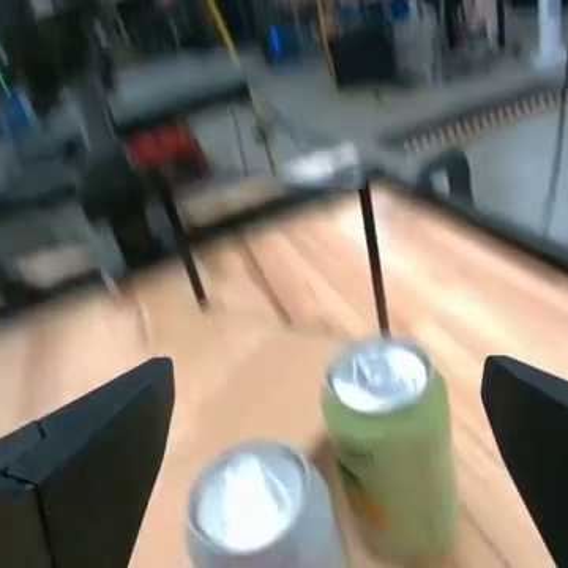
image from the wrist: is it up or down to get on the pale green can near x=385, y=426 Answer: Down, as the camera sees it.
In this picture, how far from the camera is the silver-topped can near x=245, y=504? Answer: Its depth is about 20.7 centimetres.
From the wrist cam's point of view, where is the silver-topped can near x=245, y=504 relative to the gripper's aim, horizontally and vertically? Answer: 2.8 centimetres to the left and 10.0 centimetres down to line up with the silver-topped can near x=245, y=504.
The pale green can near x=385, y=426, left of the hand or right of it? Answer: From what I can see, right.
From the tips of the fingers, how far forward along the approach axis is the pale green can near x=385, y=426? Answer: Looks like 10.4 centimetres.
